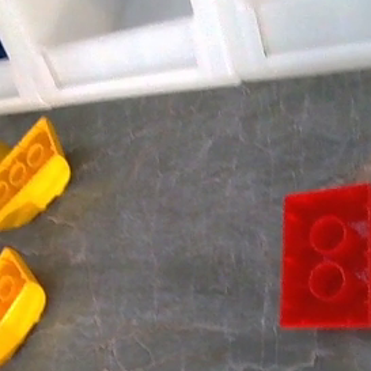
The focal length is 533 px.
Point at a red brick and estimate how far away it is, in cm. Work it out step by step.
Position in the image: (334, 256)
Edge pixels: (334, 187), (334, 328)
Span in pixels = 328 - 187 = 141 px
Physical span ≈ 4.7 cm
Depth = focal length × physical span / span in pixels = 533 × 4.7 / 141 = 17.8 cm
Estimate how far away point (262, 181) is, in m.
0.227
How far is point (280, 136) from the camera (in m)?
0.227
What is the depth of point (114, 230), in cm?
27.3
